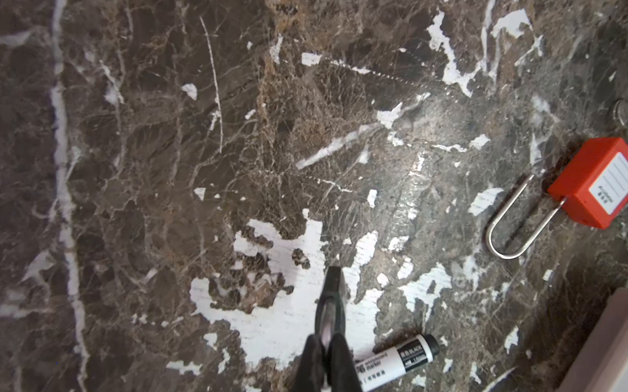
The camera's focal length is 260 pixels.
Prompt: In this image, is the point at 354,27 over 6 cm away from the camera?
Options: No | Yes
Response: Yes

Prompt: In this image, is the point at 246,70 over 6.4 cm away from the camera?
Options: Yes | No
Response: Yes

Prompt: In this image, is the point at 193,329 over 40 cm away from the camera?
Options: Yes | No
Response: No

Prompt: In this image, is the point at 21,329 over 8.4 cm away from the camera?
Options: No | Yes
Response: Yes

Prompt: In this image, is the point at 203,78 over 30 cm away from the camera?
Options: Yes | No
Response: No

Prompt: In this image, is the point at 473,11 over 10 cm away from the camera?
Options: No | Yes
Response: Yes

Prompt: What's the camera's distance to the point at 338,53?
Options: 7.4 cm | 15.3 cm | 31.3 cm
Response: 15.3 cm

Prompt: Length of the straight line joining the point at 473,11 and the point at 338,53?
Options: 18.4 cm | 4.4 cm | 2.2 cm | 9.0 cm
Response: 9.0 cm

